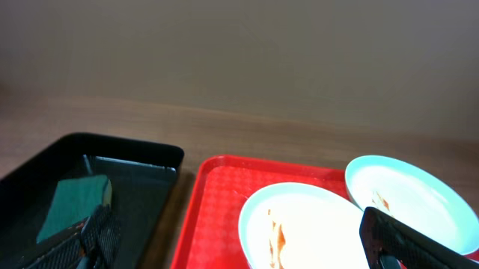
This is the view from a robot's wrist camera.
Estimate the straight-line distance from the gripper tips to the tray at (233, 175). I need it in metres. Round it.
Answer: 0.30 m
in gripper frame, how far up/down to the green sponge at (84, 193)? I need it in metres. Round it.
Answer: down: 0.11 m
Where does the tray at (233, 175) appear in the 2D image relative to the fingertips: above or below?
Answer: above
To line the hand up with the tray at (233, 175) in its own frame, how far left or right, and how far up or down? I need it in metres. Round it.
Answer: left: 0.01 m; down: 0.16 m
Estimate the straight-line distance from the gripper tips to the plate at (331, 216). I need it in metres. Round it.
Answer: 0.29 m
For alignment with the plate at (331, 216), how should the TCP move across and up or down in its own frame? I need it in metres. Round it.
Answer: right: 0.13 m; down: 0.18 m
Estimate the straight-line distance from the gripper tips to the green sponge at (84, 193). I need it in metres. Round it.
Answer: 0.26 m
